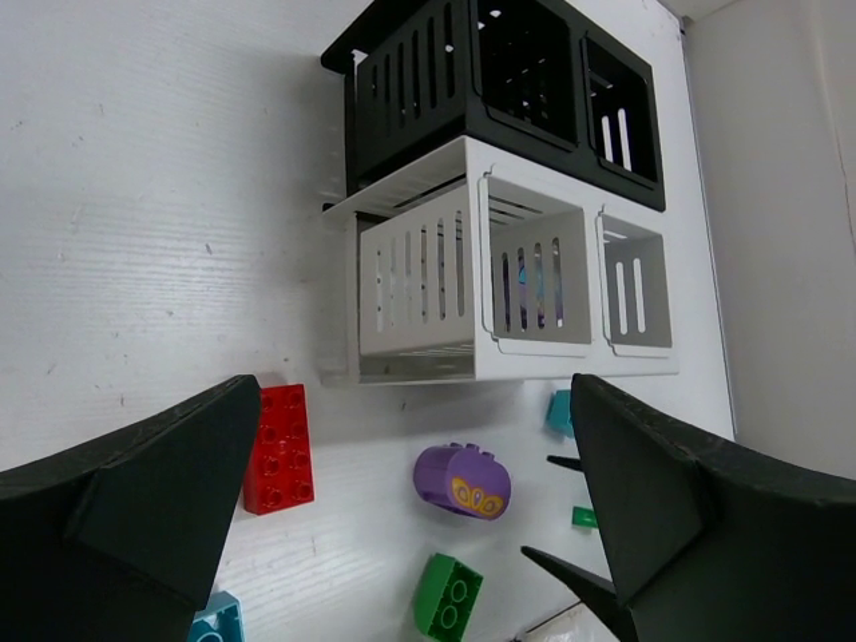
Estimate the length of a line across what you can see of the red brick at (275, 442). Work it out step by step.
True span ≈ 6.2 cm
Edge pixels: (271, 387), (280, 510)
Apparent span = sqrt((280 - 271)^2 + (510 - 387)^2) = 123 px
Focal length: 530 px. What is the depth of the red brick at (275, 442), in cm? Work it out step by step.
Depth = focal length * true span / apparent span = 530 * 6.2 / 123 = 26.7 cm
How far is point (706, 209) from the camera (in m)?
0.761
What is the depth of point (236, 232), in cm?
28.9
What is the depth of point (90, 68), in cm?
25.1
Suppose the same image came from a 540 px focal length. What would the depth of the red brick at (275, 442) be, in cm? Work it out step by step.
Depth = focal length * true span / apparent span = 540 * 6.2 / 123 = 27.2 cm
